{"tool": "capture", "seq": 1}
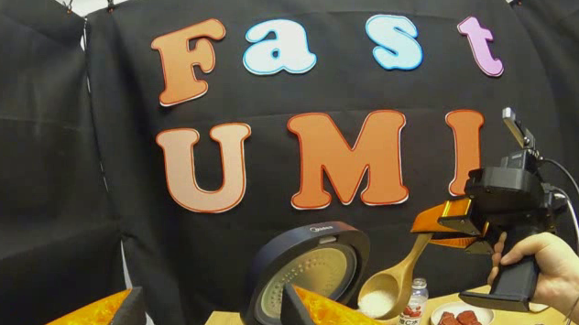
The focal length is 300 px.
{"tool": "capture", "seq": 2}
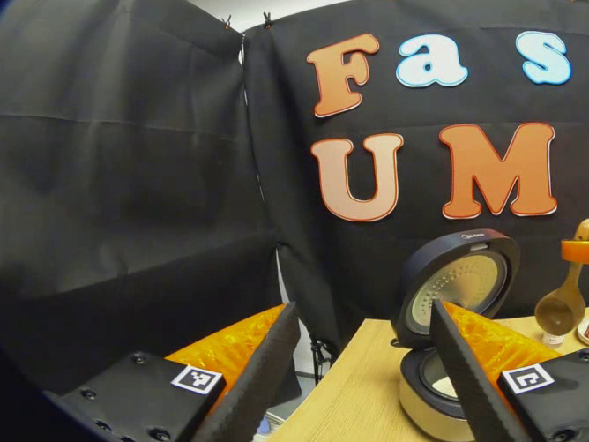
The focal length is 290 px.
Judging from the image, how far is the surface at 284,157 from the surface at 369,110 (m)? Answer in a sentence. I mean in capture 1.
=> Measured in 3D, the distance from the surface at 284,157 to the surface at 369,110 is 0.310 m.
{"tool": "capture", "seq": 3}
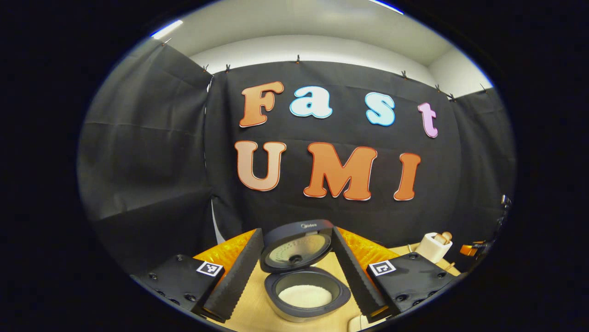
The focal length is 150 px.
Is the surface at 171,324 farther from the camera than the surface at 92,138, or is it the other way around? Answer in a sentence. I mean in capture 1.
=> Seen from the camera, of the surface at 171,324 and the surface at 92,138 the further one is the surface at 171,324.
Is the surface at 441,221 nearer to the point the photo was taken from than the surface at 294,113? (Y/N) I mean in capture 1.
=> Y.
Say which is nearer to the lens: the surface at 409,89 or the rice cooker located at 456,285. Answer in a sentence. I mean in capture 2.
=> Between the surface at 409,89 and the rice cooker located at 456,285, the one more in the foreground is the rice cooker located at 456,285.
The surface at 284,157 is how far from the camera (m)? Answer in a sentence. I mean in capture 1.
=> The camera depth at the surface at 284,157 is 0.880 m.
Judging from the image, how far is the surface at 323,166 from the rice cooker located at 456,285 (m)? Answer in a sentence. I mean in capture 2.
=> Taking depth into account, the surface at 323,166 and the rice cooker located at 456,285 are 0.686 m apart.
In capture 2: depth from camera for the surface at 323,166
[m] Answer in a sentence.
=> The estimated depth of the surface at 323,166 from the camera is 0.937 m.
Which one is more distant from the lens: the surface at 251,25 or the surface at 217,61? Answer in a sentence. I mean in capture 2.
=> Depth comparison of the surface at 251,25 and the surface at 217,61: the farther is the surface at 251,25.
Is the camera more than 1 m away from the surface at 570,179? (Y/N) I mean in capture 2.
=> N.
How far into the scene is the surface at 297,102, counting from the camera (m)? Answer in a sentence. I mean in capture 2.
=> Along the camera's viewing axis, the surface at 297,102 is 0.935 m out.
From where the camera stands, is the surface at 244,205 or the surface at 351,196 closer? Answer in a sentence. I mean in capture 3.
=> Looking at the surface at 244,205 and the surface at 351,196, the camera sits closer to the surface at 351,196.
